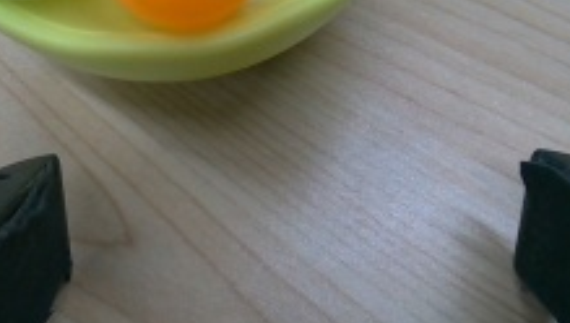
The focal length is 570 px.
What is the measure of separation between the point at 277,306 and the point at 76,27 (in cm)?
5.8

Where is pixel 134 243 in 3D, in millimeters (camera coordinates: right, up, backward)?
(-28, -15, -103)

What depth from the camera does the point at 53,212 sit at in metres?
0.079

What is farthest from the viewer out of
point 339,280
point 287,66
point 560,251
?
point 287,66

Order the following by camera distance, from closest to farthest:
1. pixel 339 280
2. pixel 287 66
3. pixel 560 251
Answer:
pixel 560 251 → pixel 339 280 → pixel 287 66

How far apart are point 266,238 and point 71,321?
3.7 centimetres

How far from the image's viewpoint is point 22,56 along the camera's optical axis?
120mm

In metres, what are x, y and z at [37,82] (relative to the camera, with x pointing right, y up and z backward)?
(-0.053, 0.017, -0.117)

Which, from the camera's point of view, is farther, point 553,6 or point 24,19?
point 553,6

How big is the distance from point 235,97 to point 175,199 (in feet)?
0.083

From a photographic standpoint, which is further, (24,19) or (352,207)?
(352,207)

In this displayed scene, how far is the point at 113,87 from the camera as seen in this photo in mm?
118

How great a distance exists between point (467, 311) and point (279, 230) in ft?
0.116

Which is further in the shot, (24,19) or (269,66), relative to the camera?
(269,66)

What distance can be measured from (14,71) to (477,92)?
99mm

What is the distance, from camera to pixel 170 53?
3.37 inches

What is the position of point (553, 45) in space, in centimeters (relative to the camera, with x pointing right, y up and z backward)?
(5.9, 2.6, -12.8)

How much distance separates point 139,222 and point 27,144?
0.097ft

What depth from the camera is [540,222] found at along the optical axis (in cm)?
8.5

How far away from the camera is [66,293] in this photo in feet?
0.322

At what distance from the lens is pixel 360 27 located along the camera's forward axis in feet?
0.420

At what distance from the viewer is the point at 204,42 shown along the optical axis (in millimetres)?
86

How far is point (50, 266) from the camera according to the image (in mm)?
79
